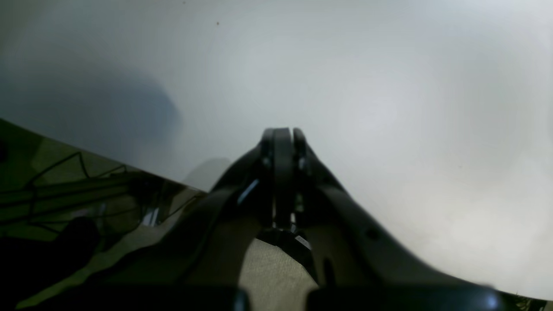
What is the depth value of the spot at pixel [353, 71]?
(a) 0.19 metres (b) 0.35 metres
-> a
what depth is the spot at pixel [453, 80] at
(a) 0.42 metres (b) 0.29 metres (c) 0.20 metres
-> c
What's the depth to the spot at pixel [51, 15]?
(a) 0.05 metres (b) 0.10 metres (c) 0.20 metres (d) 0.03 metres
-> c
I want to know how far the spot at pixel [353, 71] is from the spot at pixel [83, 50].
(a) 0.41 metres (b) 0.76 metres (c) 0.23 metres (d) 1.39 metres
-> c
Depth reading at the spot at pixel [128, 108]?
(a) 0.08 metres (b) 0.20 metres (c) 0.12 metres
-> b
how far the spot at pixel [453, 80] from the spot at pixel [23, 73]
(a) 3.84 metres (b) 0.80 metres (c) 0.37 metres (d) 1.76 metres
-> c
